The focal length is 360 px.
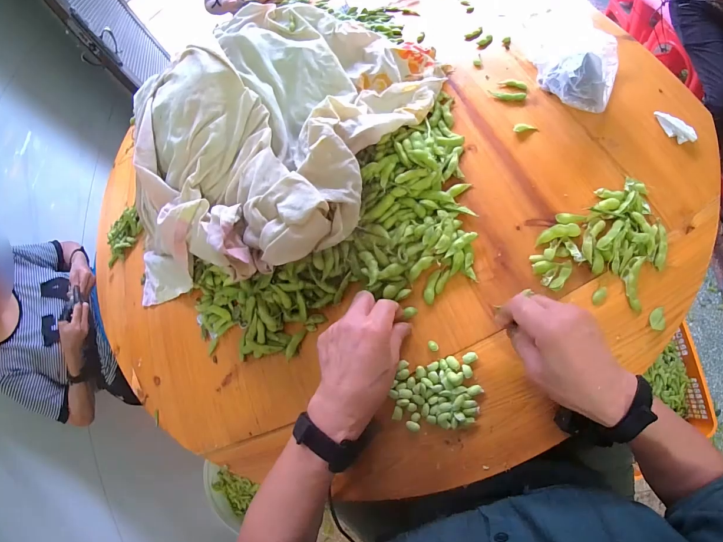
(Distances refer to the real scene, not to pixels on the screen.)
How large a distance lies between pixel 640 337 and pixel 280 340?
41.3 cm

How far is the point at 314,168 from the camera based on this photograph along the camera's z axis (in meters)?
0.36

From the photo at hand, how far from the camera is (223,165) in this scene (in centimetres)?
40.4

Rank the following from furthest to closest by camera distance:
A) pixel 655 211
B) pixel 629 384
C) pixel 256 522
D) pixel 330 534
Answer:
pixel 330 534 > pixel 655 211 > pixel 256 522 > pixel 629 384

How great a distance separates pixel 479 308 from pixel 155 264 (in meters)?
0.49

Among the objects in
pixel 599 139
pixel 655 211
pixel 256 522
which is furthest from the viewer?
pixel 599 139

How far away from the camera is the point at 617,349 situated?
0.30 metres

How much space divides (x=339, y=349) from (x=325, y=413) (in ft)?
0.20

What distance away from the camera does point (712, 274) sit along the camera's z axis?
83.8cm

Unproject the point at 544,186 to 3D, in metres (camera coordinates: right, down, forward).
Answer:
(0.214, -0.101, 0.382)

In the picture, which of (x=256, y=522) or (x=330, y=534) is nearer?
(x=256, y=522)

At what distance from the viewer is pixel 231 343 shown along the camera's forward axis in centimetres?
46.0

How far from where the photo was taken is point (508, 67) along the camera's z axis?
0.46 meters

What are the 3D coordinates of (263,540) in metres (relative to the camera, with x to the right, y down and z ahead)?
(-0.105, 0.250, 0.263)

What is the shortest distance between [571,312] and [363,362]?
0.18 meters

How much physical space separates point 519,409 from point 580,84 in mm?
399

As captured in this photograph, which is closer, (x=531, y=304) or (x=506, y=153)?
(x=531, y=304)

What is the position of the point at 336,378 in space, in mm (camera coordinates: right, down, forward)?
(-24, 95, 311)

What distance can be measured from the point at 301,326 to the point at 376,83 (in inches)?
13.11

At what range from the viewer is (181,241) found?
405 millimetres

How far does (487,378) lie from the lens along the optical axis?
13.59 inches

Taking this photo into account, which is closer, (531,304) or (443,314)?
(531,304)

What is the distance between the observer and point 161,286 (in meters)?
0.53
